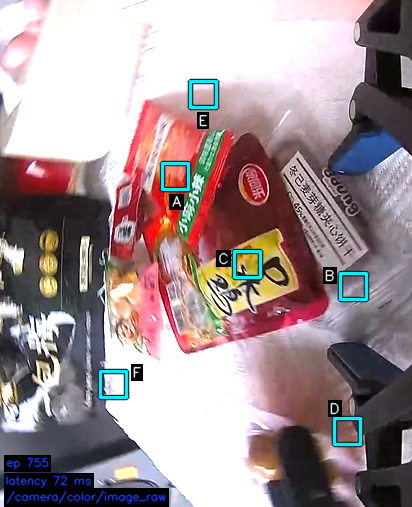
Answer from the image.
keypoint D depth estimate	14.9 cm
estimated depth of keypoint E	21.9 cm
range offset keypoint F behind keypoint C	15.0 cm
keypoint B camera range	14.8 cm
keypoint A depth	20.5 cm
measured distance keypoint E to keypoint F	26.5 cm
